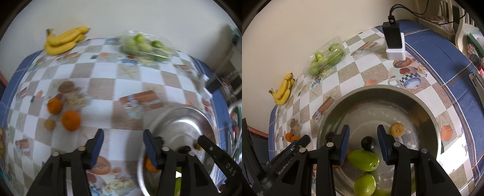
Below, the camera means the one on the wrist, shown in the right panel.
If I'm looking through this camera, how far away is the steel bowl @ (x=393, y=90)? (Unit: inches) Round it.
It's roughly 6 in from the lens.
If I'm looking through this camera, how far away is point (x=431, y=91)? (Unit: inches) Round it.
It's roughly 6 in from the lens.
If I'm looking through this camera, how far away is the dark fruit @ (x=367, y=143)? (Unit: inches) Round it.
It's roughly 6 in from the lens.
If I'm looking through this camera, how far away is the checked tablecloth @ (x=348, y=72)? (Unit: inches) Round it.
It's roughly 10 in from the lens.
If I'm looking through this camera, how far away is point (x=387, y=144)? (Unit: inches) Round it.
It's roughly 3 in from the lens.
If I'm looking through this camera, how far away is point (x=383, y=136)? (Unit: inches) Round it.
It's roughly 4 in from the lens.
